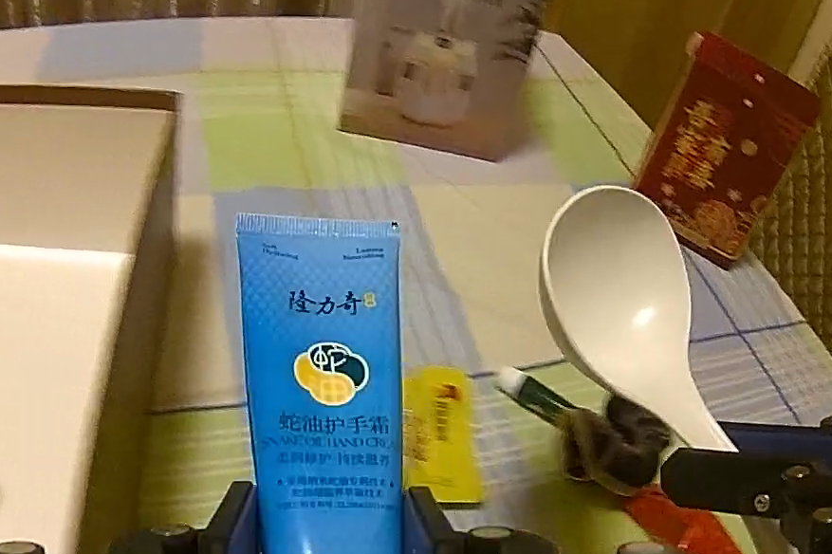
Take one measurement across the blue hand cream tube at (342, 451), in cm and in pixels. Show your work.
True span ≈ 3.2 cm
Edges: (251, 453), (401, 451)
Span in the image = √((401 - 251)² + (453 - 451)²) = 150 px
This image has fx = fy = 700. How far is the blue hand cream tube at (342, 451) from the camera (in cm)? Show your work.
Depth = focal length × true span / span in the image = 700 × 3.2 / 150 = 14.9 cm
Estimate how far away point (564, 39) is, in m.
0.788
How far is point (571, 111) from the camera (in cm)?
64.9
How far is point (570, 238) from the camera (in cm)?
20.1
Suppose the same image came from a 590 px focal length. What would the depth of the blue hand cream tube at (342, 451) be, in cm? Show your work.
Depth = focal length × true span / span in the image = 590 × 3.2 / 150 = 12.6 cm
